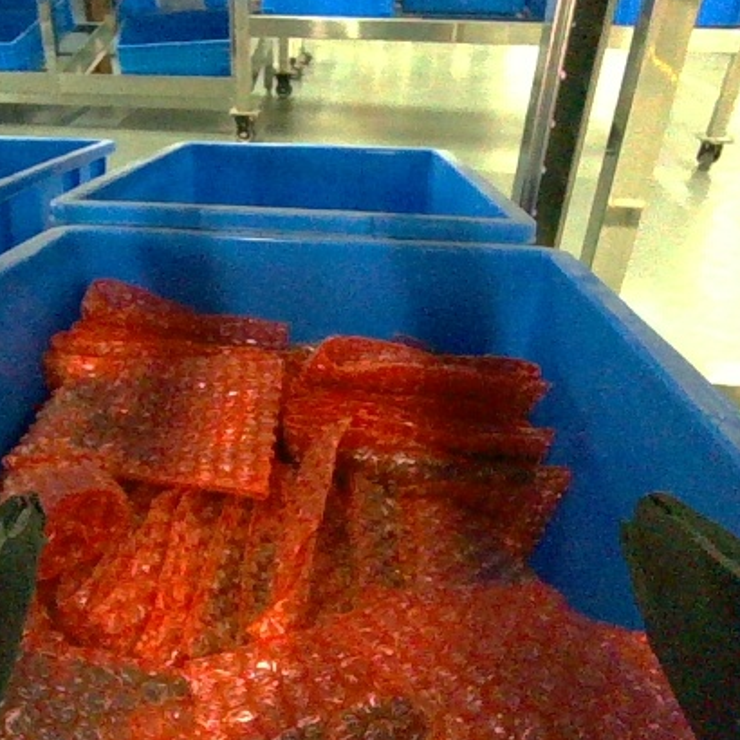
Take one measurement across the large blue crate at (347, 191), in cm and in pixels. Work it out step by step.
True size: about 34.5 cm
Edge pixels: (103, 180), (506, 199)
Size in the image = sqrt((506 - 103)^2 + (199 - 180)^2) = 403 px
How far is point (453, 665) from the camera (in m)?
0.226
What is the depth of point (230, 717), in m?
0.221
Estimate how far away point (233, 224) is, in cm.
51.1
